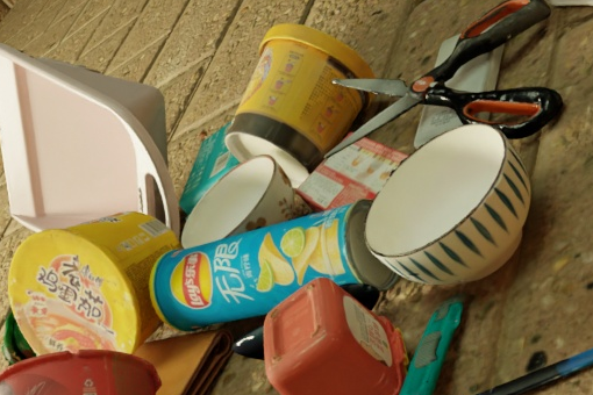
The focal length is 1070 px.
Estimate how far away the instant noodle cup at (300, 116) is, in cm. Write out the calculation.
Opposite edges: (310, 27), (244, 162)
Real span across the line of sight ≈ 14.0 cm
Span in pixels = sqrt((310 - 244)^2 + (162 - 27)^2) = 150 px
Distance = focal length * real span / span in pixels = 1070 * 14.0 / 150 = 99.9 cm
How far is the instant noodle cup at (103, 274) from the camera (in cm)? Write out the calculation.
Opposite edges: (17, 247), (178, 247)
Real span across the line of sight ≈ 14.3 cm
Span in pixels = 178 - 17 = 161 px
Distance = focal length * real span / span in pixels = 1070 * 14.3 / 161 = 95.0 cm
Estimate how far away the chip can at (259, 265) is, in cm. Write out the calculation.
Opposite edges: (153, 304), (366, 247)
Real span across the line of sight ≈ 17.4 cm
Span in pixels = sqrt((366 - 153)^2 + (304 - 247)^2) = 220 px
Distance = focal length * real span / span in pixels = 1070 * 17.4 / 220 = 84.6 cm
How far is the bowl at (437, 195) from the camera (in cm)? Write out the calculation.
Opposite edges: (367, 212), (528, 212)
Real span across the line of sight ≈ 10.9 cm
Span in pixels = 528 - 367 = 161 px
Distance = focal length * real span / span in pixels = 1070 * 10.9 / 161 = 72.4 cm
